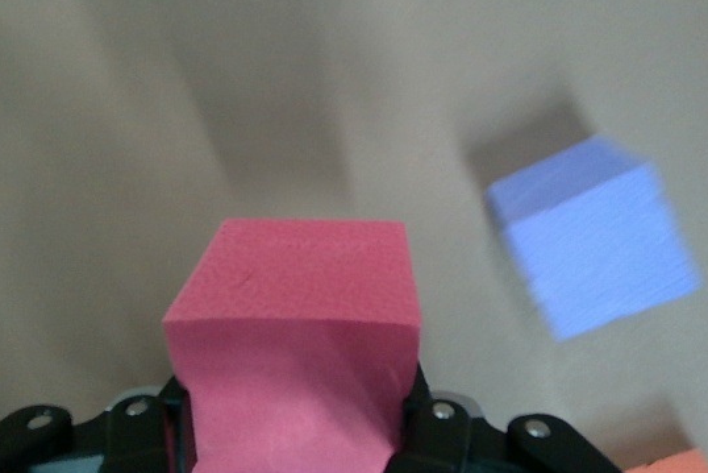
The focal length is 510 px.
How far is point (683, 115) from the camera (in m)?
0.240
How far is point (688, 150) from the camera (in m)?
0.244
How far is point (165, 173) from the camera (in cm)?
28.9
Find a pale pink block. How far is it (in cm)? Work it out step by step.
Location: (291, 326)
Opposite edges: (171, 359), (416, 359)
Size in pixels = 416 − 171 = 245 px
True size ≈ 6.0 cm
Depth = focal length × true size / size in pixels = 510 × 6.0 / 245 = 12.5 cm
